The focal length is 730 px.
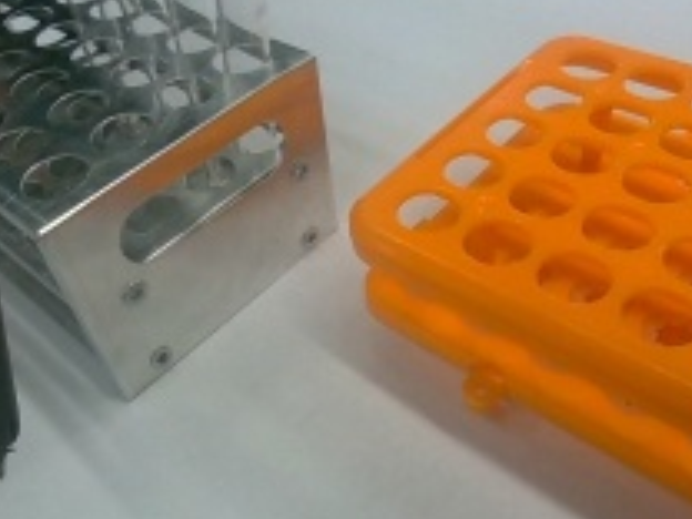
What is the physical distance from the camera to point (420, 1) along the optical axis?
0.397 m

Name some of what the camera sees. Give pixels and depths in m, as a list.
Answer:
- orange rack (677, 214): 0.195 m
- metal rack (111, 151): 0.201 m

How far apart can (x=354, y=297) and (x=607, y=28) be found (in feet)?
0.673

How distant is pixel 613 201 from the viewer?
7.92 inches

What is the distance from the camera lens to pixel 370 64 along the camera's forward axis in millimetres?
357

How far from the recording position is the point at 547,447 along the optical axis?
8.07 inches

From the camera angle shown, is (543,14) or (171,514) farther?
(543,14)

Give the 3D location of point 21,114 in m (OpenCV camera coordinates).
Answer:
(-0.099, -0.044, 0.219)

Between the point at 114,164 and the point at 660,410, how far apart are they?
0.492ft

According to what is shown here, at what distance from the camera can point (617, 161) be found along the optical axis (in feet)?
0.700

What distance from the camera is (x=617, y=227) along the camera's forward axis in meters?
0.197

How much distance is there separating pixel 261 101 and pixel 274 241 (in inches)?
2.06

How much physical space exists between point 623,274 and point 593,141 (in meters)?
0.055

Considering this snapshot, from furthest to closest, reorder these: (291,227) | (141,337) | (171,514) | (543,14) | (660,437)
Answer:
(543,14)
(291,227)
(141,337)
(171,514)
(660,437)

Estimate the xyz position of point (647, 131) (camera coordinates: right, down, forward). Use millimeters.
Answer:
(90, -38, 222)

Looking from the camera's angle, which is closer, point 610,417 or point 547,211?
point 610,417

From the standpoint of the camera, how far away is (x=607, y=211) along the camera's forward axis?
200 millimetres

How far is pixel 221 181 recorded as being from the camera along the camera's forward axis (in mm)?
227
